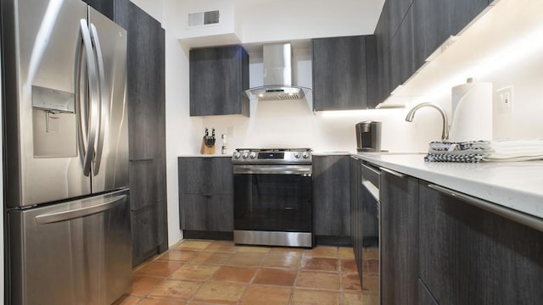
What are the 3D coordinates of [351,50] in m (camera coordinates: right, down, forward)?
(0.86, -1.10, 3.00)

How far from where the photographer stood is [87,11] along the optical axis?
1.54 metres

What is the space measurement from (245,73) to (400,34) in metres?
1.96

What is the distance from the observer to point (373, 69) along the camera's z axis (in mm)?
2934

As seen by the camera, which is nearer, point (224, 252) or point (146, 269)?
point (146, 269)

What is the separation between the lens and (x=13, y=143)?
1240mm

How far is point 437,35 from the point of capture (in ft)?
3.99

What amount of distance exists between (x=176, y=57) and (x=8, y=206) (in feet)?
7.17

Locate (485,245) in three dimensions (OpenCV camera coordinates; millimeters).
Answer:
(342, 148, 445)

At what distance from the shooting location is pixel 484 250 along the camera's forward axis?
0.45m

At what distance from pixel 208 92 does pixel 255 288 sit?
2.21 meters

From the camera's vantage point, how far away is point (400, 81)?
191 cm

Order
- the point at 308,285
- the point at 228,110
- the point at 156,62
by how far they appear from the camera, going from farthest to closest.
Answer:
the point at 228,110, the point at 156,62, the point at 308,285

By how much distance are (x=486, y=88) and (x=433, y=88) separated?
0.76 metres

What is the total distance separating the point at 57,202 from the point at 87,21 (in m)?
0.98

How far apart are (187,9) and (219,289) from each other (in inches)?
111

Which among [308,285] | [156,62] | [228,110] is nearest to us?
[308,285]

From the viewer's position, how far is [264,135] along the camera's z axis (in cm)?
350

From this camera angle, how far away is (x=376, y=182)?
4.44ft

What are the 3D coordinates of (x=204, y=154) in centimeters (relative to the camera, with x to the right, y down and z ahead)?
(-78, 2, 324)

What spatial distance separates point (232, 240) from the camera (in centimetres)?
306

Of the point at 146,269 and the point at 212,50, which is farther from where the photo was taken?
the point at 212,50

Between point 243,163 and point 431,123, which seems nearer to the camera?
point 431,123
